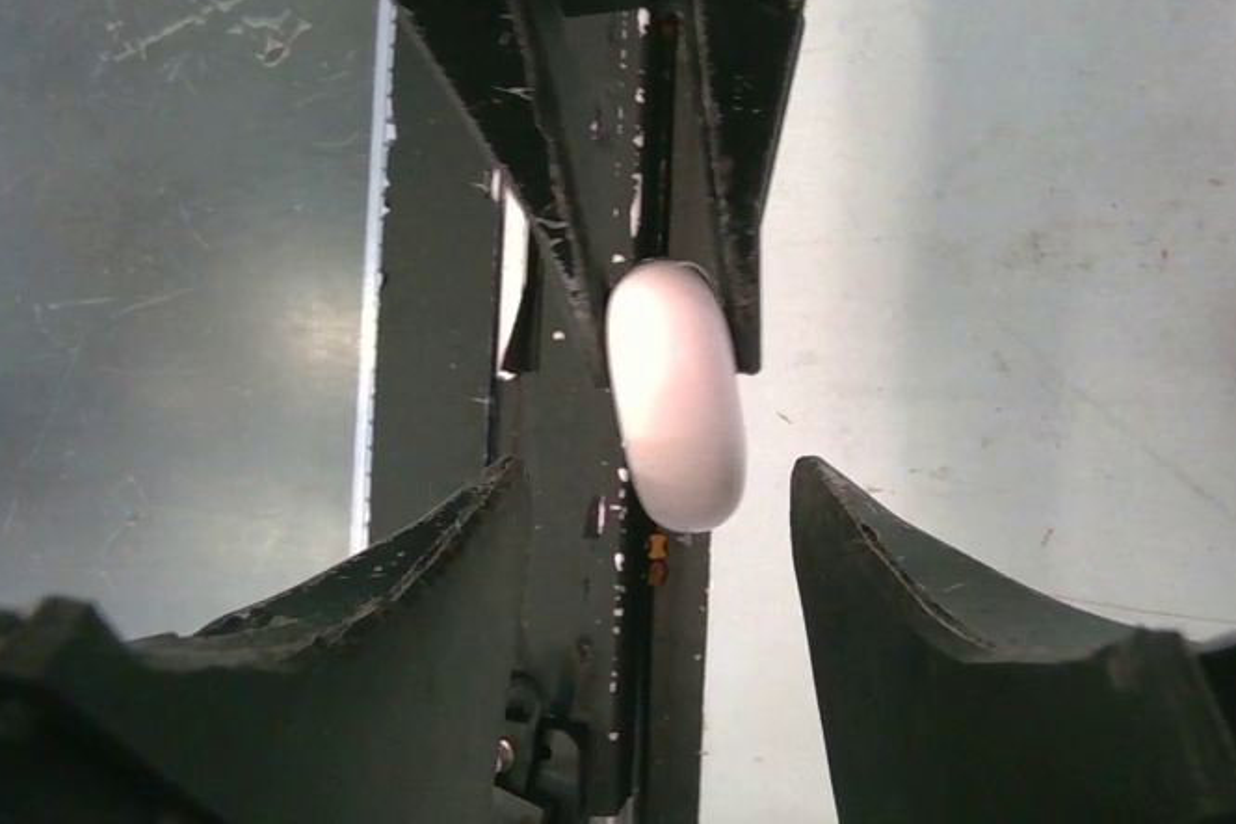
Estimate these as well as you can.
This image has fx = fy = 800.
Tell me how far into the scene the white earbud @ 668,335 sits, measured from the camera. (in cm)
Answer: 13.9 centimetres
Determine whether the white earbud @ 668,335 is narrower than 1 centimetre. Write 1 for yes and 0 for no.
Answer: 0
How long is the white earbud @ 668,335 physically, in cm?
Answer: 5.0 centimetres
